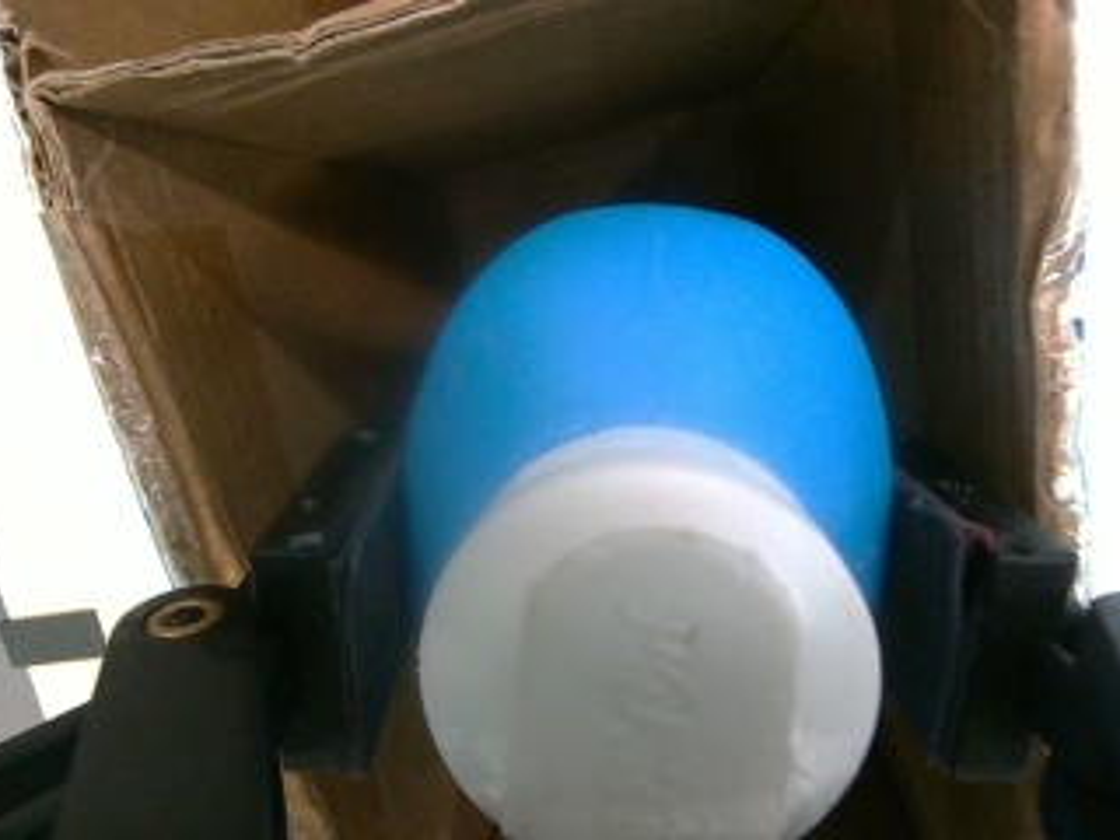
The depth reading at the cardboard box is one hundred twenty millimetres.
